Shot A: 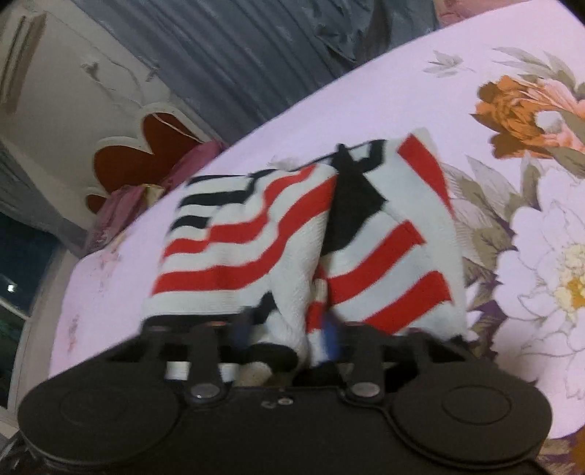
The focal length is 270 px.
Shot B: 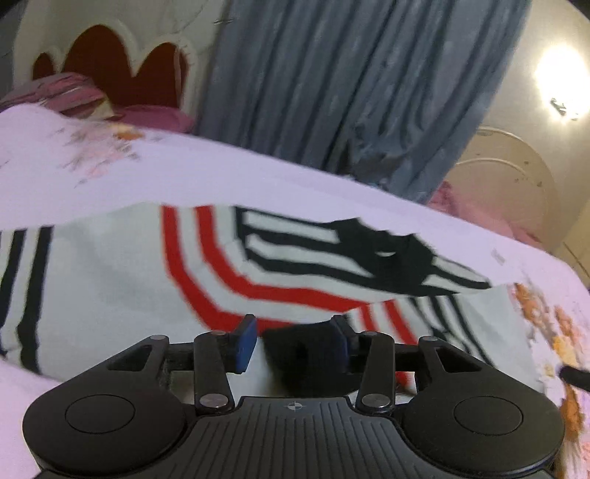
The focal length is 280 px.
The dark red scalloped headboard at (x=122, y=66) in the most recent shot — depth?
Approx. 1054 millimetres
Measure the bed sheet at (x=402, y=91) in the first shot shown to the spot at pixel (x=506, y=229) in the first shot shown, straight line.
Approx. 194 millimetres
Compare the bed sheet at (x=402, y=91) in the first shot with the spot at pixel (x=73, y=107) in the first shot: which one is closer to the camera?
The bed sheet at (x=402, y=91) in the first shot
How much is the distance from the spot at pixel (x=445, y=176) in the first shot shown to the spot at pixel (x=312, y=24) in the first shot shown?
Approx. 1232 millimetres
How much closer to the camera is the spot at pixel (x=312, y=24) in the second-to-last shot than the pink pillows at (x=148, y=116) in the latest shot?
246 millimetres
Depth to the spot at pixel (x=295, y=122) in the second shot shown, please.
Approx. 1317 millimetres
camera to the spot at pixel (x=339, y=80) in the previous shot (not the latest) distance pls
Approx. 331 millimetres
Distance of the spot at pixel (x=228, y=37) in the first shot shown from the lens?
Approx. 1003 millimetres
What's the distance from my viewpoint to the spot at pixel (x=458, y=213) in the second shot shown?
Approx. 1378 millimetres
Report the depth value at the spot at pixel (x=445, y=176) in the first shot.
Approx. 168 millimetres
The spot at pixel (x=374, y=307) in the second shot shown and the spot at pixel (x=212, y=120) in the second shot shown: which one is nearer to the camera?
The spot at pixel (x=374, y=307) in the second shot shown
